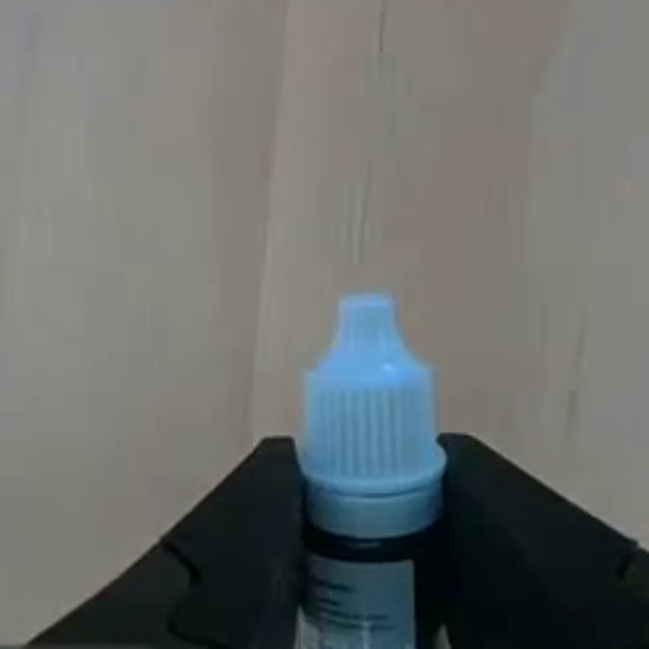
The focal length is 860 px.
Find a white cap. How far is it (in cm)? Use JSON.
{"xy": [373, 457], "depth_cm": 9.0}
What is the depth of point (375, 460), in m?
0.090
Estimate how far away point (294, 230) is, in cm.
16.2
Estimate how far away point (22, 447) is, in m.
0.158
